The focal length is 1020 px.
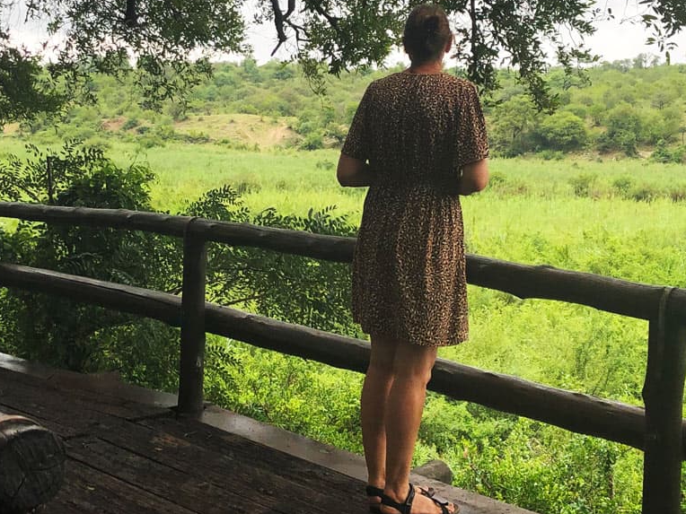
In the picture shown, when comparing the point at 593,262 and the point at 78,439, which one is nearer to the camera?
the point at 78,439

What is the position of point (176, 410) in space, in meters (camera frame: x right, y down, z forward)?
(-0.78, 0.72, 4.78)

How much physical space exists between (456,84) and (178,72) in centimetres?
672

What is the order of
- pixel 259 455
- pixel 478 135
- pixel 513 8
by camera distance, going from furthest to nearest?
pixel 513 8
pixel 259 455
pixel 478 135

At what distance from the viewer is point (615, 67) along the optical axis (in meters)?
57.2

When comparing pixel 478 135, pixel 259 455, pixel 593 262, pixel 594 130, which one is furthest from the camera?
pixel 594 130

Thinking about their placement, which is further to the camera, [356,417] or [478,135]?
[356,417]

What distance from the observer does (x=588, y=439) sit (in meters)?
8.38

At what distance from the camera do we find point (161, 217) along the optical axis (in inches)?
187

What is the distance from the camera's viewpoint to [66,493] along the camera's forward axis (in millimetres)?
3653

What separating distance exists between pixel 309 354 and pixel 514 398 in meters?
1.01

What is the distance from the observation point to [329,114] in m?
46.4

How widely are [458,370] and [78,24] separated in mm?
6755

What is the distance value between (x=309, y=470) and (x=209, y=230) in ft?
3.81

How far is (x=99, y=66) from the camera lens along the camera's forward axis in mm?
9463

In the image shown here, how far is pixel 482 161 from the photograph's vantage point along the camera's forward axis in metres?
3.23

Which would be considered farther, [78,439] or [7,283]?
[7,283]

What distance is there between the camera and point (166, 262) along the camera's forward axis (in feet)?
25.0

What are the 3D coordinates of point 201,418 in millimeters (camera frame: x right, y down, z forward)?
(-649, 739, 4691)

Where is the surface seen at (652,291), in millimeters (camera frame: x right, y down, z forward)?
(912, 103, 3033)

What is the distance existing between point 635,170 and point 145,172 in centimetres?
2770

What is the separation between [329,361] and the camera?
4084mm

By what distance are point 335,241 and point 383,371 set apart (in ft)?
2.27
